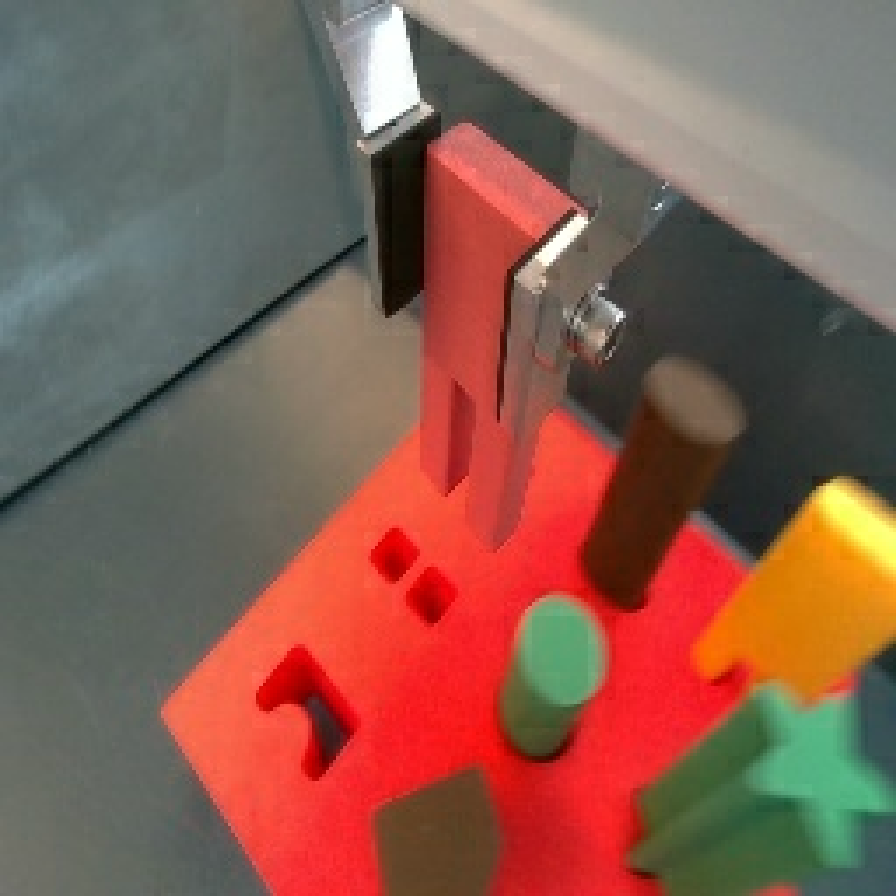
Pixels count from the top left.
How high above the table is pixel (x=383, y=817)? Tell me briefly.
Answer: It's 0.100 metres up.
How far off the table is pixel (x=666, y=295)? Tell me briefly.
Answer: It's 0.079 metres up.
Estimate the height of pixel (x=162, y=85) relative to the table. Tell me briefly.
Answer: Its height is 0.097 metres.
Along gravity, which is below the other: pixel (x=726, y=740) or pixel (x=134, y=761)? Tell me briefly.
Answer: It's pixel (x=134, y=761).
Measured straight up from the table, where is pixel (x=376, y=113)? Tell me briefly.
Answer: Its height is 0.229 metres.
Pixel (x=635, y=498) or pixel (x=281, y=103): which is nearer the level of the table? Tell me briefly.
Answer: Pixel (x=281, y=103) is lower.
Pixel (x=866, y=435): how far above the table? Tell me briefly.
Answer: Its height is 0.085 metres.
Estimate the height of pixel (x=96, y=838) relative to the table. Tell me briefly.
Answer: It's 0.000 metres up.
